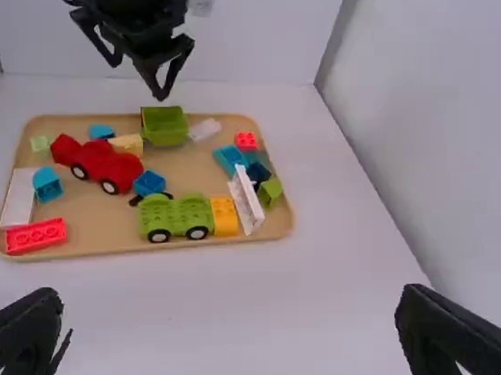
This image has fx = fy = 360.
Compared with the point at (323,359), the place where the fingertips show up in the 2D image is higher.
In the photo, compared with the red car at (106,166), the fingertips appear lower.
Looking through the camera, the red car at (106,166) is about 483 millimeters away.
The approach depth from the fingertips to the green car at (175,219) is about 312 millimeters.
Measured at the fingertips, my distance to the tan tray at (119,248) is 367 millimeters.
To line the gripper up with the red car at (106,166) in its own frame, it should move 170 millimeters to the left and 127 millimeters down.
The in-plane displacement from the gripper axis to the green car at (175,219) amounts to 70 millimeters to the left and 174 millimeters down.
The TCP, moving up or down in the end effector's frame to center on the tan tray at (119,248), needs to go 195 millimeters down.
